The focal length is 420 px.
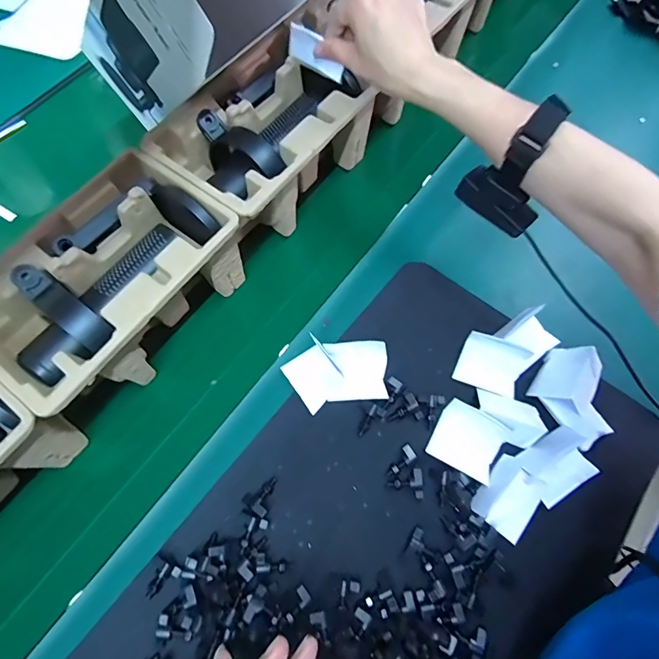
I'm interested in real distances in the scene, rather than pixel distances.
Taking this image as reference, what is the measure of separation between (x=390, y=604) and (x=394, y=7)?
1.579ft

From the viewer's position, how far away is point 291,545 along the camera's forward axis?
1.178ft

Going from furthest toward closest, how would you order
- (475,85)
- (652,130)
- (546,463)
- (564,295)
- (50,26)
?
(50,26)
(652,130)
(564,295)
(546,463)
(475,85)

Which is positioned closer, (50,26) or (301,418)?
(301,418)

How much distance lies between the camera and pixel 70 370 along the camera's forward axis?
32.4 centimetres

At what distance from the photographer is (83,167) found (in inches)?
36.28

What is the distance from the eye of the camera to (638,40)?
23.05 inches

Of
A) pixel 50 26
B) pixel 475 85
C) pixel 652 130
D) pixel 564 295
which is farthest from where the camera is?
pixel 50 26

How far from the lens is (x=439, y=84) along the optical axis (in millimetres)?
339

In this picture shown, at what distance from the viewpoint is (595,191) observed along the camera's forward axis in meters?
0.305

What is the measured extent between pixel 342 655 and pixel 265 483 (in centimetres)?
14.1

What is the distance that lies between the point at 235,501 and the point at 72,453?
0.515ft

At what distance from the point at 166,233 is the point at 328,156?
0.229m

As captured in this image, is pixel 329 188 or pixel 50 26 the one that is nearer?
pixel 329 188

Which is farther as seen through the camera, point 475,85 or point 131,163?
point 131,163

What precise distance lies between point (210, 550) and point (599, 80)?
72.7 cm

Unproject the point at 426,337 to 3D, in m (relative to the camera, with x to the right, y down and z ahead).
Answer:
(0.101, 0.009, 0.435)

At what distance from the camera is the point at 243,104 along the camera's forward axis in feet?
1.403

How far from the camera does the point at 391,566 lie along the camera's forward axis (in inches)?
13.87

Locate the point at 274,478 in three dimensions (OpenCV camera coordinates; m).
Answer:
(-0.050, 0.136, 0.380)

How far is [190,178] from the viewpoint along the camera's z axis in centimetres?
38.7

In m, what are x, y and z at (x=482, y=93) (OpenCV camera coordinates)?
(0.123, -0.190, 0.336)

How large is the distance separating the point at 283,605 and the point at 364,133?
1.572 feet
